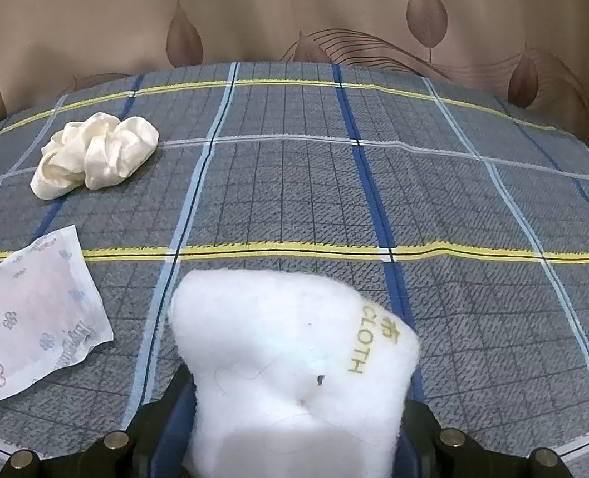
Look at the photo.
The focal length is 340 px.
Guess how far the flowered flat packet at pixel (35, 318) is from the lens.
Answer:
115 mm.
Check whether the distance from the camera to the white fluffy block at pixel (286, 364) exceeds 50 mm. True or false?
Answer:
true
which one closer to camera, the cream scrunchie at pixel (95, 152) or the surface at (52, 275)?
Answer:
The surface at (52, 275) sits closer.
